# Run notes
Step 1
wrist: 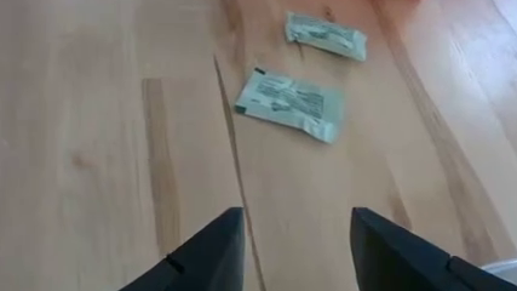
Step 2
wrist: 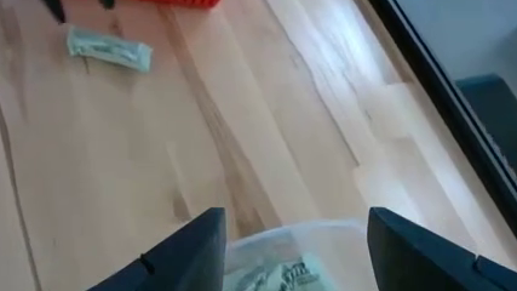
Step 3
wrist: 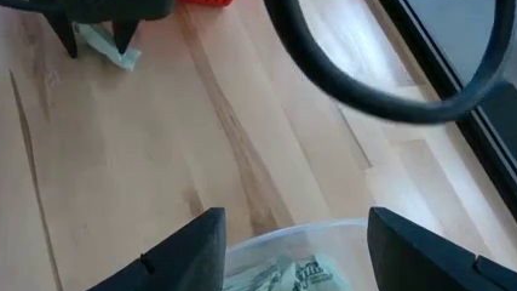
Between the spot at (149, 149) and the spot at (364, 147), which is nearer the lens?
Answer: The spot at (149, 149)
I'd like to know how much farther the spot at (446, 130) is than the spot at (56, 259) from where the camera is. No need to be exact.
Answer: Approx. 167 millimetres
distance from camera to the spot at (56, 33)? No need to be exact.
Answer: Approx. 252 millimetres
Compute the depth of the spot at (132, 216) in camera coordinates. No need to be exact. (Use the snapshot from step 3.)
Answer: Approx. 228 millimetres
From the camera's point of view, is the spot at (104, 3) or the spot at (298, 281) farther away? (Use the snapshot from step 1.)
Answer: The spot at (104, 3)
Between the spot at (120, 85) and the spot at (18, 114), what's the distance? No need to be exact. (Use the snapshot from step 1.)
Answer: Approx. 53 millimetres
